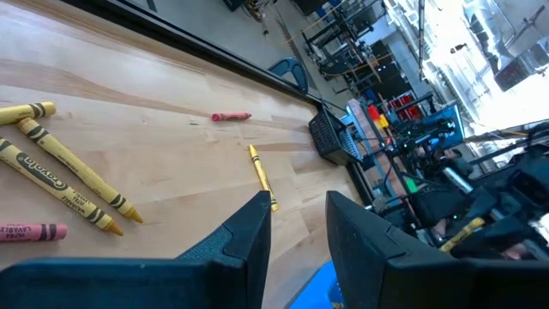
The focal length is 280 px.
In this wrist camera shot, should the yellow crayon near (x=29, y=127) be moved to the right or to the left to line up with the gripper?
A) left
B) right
B) right
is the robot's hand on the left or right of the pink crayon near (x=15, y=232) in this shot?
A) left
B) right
B) right
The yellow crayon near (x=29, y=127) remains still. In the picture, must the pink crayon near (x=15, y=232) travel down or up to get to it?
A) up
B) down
A) up
